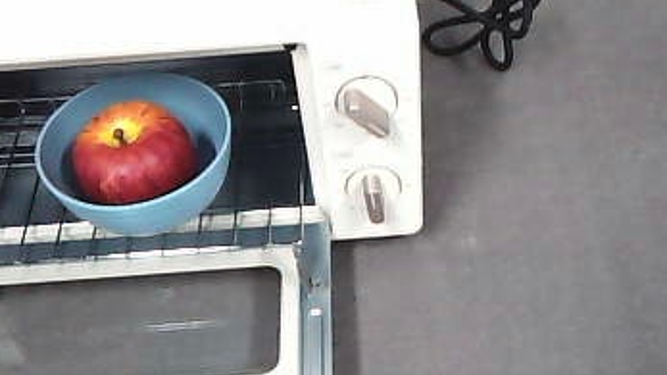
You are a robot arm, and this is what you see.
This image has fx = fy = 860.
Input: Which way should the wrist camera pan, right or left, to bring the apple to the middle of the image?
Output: left
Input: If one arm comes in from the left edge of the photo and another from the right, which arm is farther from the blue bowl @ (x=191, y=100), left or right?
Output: right
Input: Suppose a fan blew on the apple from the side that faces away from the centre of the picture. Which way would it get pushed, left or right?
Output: right
